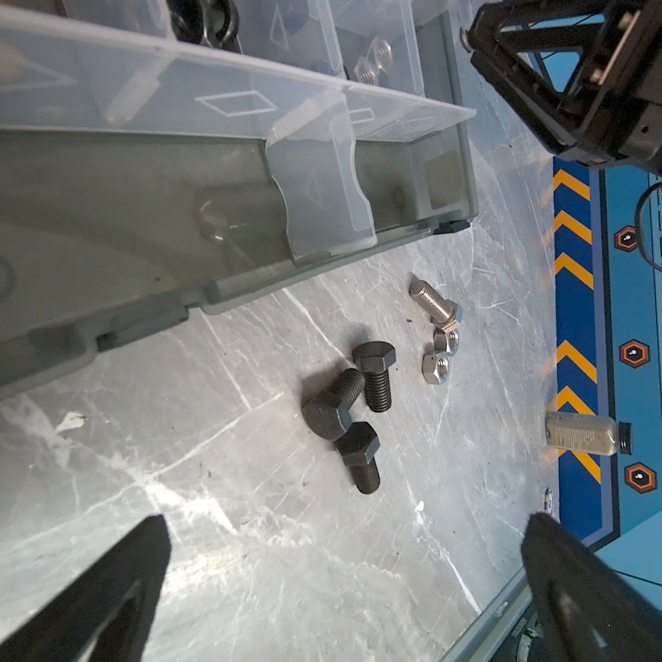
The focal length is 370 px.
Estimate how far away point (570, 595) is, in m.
0.079
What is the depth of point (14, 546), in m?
0.115
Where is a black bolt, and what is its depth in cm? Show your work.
Pixel: (374, 354)
Endpoints: (370, 341), (389, 407)
Size in pixels = sqrt((389 - 370)^2 + (407 - 341)^2) = 69 px
Physical size ≈ 4.3 cm
Depth = focal length * physical size / size in pixels = 370 * 4.3 / 69 = 23.1 cm
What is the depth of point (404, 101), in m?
0.186
